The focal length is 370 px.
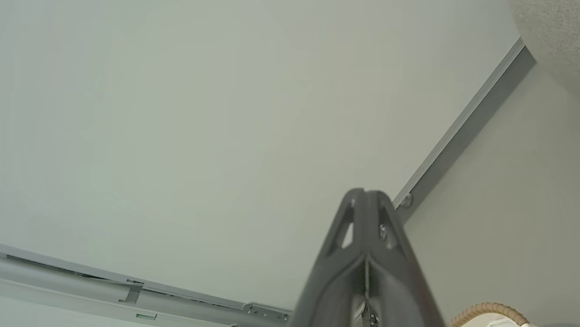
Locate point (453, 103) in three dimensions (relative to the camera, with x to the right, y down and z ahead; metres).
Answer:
(0.304, -0.113, 0.658)

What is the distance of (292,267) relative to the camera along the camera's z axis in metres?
0.872

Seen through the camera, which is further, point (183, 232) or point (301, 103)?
point (183, 232)

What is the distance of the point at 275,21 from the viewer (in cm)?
58.7

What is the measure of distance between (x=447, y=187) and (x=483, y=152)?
0.348 ft

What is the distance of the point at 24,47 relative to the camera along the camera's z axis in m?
0.590

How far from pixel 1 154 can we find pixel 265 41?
474 mm

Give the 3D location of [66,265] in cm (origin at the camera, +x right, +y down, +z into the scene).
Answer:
(-44.7, 20.7, 82.2)

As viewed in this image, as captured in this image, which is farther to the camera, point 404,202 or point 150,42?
point 404,202

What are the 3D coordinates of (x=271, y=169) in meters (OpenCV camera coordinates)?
(-0.033, 0.012, 0.728)

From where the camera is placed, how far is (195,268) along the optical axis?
2.821 feet

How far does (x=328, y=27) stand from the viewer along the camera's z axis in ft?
1.936

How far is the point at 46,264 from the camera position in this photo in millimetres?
820

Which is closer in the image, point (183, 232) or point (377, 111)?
point (377, 111)

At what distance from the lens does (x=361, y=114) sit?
2.195ft

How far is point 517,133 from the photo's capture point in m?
0.613

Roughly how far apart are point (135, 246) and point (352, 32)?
605mm

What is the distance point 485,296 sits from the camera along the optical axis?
0.558m

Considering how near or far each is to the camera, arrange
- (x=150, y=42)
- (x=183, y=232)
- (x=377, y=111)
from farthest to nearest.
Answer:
(x=183, y=232) > (x=377, y=111) > (x=150, y=42)

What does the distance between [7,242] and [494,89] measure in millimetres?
987

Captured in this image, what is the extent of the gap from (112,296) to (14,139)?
13.53 inches

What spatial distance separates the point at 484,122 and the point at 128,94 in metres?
0.654

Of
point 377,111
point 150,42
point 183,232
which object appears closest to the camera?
point 150,42
